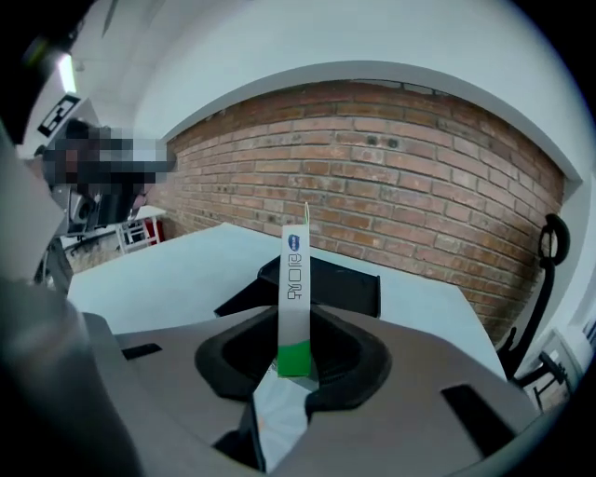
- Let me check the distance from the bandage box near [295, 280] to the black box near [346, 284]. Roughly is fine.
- 215 mm
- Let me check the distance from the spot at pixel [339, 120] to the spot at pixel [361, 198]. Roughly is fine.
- 297 mm
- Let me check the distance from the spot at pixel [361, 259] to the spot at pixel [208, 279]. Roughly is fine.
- 527 mm
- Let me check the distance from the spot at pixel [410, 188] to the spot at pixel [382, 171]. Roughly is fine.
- 110 mm
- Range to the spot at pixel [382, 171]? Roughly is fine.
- 406 mm
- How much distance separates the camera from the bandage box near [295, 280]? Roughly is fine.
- 102 mm
